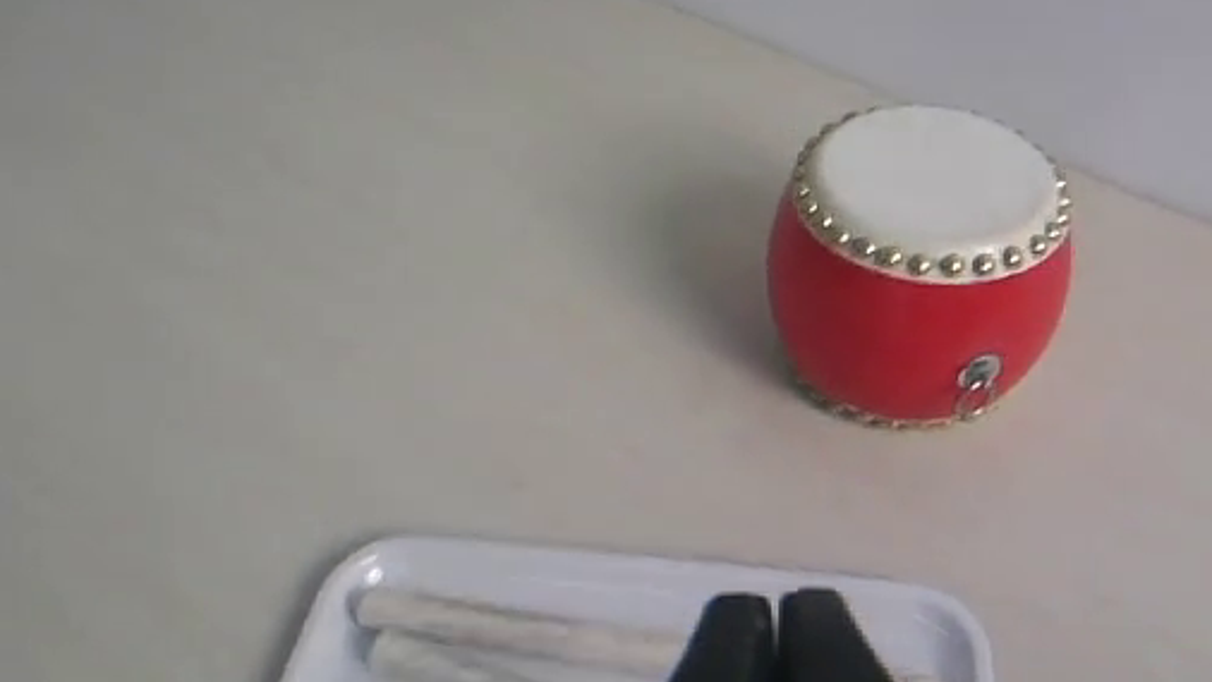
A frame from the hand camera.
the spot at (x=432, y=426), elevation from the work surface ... 0.0 centimetres
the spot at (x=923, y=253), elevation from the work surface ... 10.2 centimetres
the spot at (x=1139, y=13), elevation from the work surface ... 10.6 centimetres
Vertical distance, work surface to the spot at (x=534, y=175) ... 0.0 centimetres
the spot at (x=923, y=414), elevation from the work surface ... 1.9 centimetres
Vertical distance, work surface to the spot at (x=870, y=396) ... 2.7 centimetres
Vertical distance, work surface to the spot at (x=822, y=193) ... 10.2 centimetres
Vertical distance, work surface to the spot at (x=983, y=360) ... 5.6 centimetres
